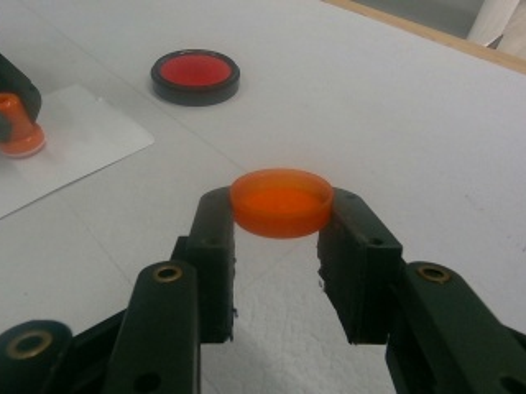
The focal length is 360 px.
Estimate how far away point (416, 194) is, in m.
0.21
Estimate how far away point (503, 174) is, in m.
0.23
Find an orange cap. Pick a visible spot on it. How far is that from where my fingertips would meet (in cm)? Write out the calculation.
Where the fingertips would meet: at (274, 217), depth ≈ 11.2 cm
Orange cap: at (25, 143), depth ≈ 20.8 cm
Ahead = object depth - fingertip depth = 20.8 - 11.2 = 9.6 cm
Right of the fingertips ≈ -13.8 cm
Down from the fingertips ≈ -3.8 cm
Total distance = sqrt(ahead^2 + right^2 + down^2) = sqrt(9.6^2 + (-13.8)^2 + (-3.8)^2) = 17.2 cm
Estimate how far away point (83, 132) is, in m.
0.23
